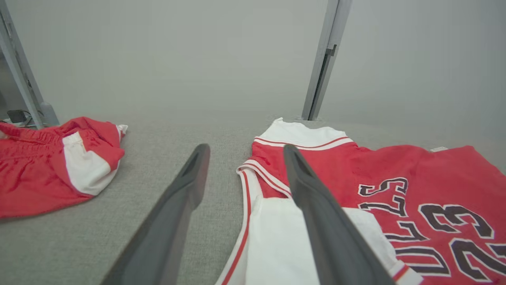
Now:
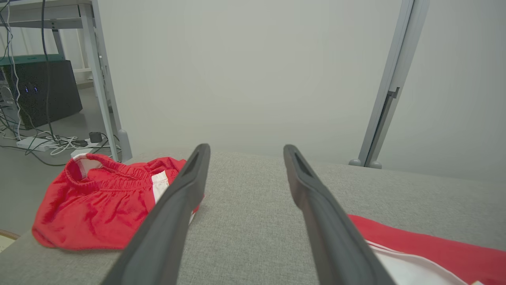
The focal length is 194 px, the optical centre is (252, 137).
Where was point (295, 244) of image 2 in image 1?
[222, 187]
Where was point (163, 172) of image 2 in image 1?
[77, 133]
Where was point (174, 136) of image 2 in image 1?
[109, 105]
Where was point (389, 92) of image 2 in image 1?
[327, 50]
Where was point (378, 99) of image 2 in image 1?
[318, 56]
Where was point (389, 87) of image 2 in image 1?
[327, 45]
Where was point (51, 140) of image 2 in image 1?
out of view
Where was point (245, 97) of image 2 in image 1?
[185, 56]
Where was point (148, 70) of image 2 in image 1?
[63, 26]
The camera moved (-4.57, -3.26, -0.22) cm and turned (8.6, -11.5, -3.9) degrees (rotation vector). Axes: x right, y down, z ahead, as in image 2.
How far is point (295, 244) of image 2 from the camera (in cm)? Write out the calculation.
Match in image 1: (222, 187)
Lens distortion: small
Without the rotation = (222, 187) rotated by (-8.6, 11.5, 3.9) degrees = (256, 218)
Shift in x = 256 - 295 = -39 px
Pixels from centre = 256 - 252 = 4 px
Depth = (focal length · move right - pixels from centre · move ahead) / shift = (194 · (-4.57) - 4 · (-0.22)) / (-39) = (-886.58 - (-0.88)) / (-39) = -885.7 / (-39) = 22.7 cm
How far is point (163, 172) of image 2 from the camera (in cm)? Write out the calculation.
Match in image 1: (77, 133)
Lens distortion: too large to triangulate
Depth by eye ≈ 29.6 cm
